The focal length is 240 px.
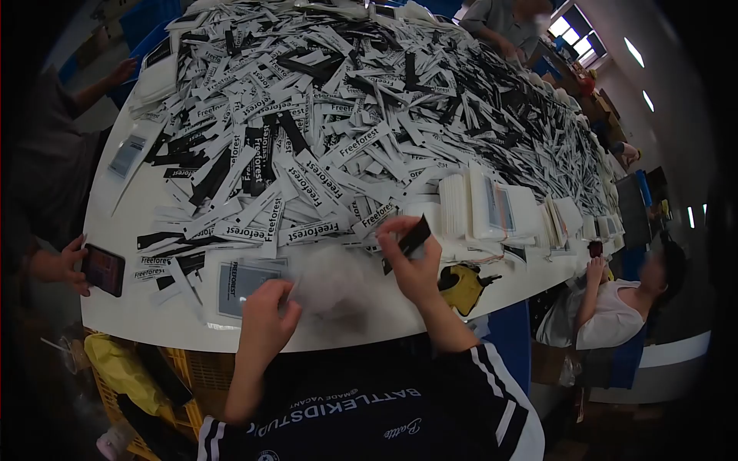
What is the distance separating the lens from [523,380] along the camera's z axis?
0.550 metres

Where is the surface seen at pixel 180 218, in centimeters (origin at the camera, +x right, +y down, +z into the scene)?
(-32.0, -2.0, 31.5)

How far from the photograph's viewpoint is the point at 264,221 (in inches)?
13.48

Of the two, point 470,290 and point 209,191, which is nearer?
point 209,191

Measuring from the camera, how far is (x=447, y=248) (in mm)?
410

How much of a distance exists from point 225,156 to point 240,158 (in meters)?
0.034

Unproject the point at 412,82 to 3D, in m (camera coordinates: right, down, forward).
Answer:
(0.108, -0.338, 0.458)

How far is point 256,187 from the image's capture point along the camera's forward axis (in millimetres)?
347

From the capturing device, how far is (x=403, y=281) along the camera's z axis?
0.904ft

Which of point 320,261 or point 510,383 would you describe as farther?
point 320,261

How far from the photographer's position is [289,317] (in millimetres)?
272

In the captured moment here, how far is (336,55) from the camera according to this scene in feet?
1.377

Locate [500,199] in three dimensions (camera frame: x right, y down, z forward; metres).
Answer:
(0.255, -0.057, 0.389)

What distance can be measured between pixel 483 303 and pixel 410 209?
12.25 inches

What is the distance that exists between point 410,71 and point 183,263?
617 millimetres

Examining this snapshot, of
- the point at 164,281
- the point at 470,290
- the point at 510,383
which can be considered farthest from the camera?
the point at 470,290

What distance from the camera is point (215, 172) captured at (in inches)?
13.27

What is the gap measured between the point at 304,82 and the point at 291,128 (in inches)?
4.19

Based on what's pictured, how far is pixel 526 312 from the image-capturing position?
61.7cm

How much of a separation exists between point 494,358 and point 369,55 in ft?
2.124

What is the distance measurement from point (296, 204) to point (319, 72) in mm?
277

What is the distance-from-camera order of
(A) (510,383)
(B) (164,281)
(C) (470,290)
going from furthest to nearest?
(C) (470,290) > (B) (164,281) > (A) (510,383)
